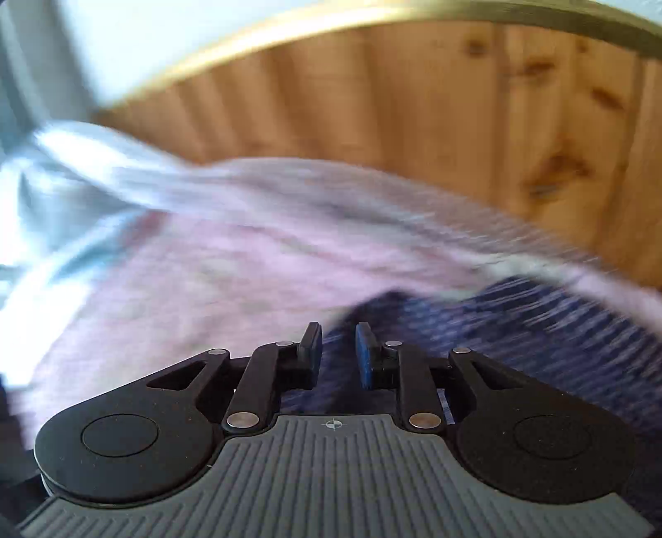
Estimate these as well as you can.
need distance the surface at <170, 380> to the surface at <222, 303>
Report lengths in millimetres. No need to be exact. Spell it out. Two hundred twenty-six millimetres
which one is more distant the surface at <427, 108> or the surface at <176, 164> The surface at <176, 164>
Estimate the true distance between the surface at <578, 128> and the surface at <176, 164>. Report lengths in millimetres. No need to be exact. Spell it out. Three hundred eighty-four millimetres
How far does the camera sit from the surface at <222, 303> in millimetres? No need to be exact. Spell it out. Two hundred eighty-two millimetres
what depth is the surface at <578, 128> at
Report lengths in millimetres. No need to be exact. Spell it out. One hundred twenty-six millimetres
Along the viewing direction, how far away is the surface at <345, 263> in millimetres? No need to be exact. Spell it out. Two hundred sixty-nine millimetres
